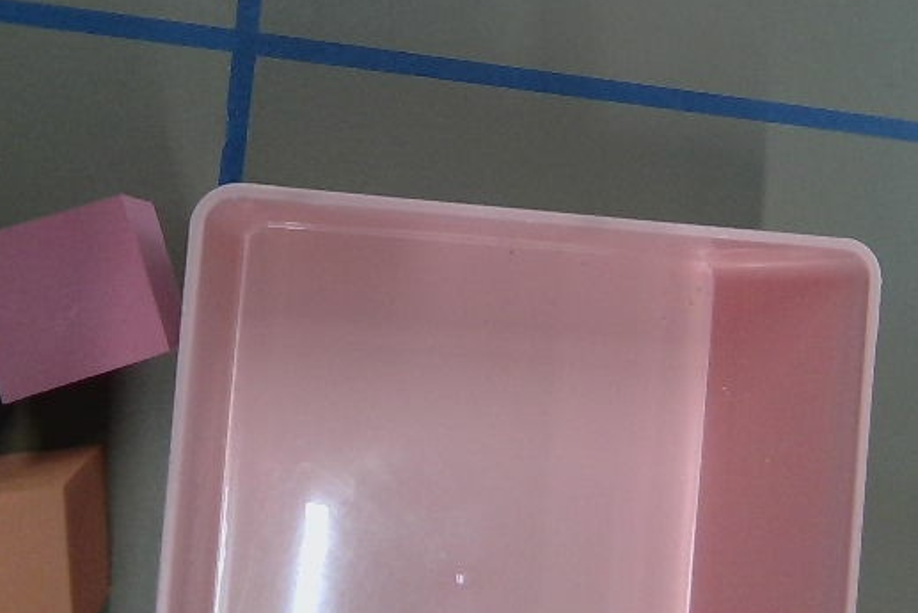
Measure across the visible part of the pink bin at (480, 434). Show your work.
Actual size ≈ 24.9 cm
Edge pixels: (175, 420), (864, 473)
Size in pixels = √((864 − 175)² + (473 − 420)²) = 691 px
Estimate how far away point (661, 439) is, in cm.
39.5
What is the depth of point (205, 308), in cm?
28.6
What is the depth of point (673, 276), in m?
0.395
